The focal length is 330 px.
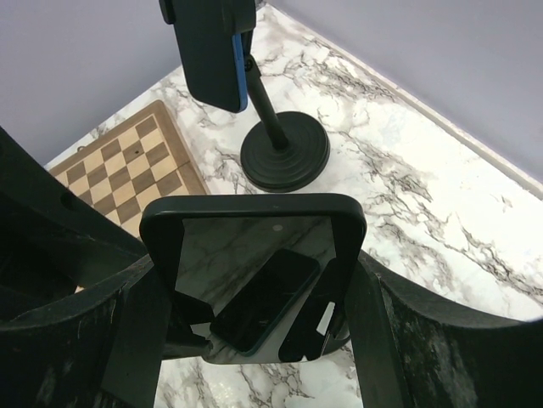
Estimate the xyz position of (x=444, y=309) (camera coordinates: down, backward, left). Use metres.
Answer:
(0.023, -0.073, -0.038)

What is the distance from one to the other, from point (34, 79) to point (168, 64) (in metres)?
0.206

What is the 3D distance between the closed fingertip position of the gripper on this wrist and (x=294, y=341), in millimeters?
47

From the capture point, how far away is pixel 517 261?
0.298 metres

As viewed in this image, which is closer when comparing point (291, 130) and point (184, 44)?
point (184, 44)

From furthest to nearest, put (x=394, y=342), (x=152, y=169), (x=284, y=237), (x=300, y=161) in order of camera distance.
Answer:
(x=152, y=169)
(x=300, y=161)
(x=284, y=237)
(x=394, y=342)

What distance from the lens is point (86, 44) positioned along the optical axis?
503 mm

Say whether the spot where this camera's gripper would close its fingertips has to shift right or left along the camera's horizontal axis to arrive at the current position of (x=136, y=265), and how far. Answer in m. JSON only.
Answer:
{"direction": "left", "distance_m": 0.043}

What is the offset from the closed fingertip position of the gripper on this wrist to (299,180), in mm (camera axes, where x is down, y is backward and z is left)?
(-49, -237, -35)

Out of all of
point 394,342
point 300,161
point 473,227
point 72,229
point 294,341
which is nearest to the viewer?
point 394,342

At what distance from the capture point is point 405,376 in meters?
0.073

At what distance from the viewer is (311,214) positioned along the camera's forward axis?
0.097 m

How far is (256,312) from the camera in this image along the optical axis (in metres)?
0.139

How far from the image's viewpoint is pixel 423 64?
0.363 metres

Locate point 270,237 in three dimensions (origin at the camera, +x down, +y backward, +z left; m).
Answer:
(0.010, -0.105, 0.001)

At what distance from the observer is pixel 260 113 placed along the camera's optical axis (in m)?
0.349

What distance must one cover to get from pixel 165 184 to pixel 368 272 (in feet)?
1.193

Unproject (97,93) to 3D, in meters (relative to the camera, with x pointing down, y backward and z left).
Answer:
(-0.189, -0.559, 0.298)

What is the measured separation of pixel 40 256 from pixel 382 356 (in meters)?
0.149

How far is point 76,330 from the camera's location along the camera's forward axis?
74mm

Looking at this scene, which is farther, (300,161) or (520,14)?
(300,161)

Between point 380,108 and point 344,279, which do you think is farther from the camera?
point 380,108

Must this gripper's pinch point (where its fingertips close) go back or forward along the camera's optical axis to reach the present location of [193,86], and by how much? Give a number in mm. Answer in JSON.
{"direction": "forward", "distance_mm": 137}

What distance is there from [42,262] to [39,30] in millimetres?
469

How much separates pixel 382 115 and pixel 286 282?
1.109 feet

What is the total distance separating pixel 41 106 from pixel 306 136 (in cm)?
43.5

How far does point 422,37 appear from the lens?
1.117 feet
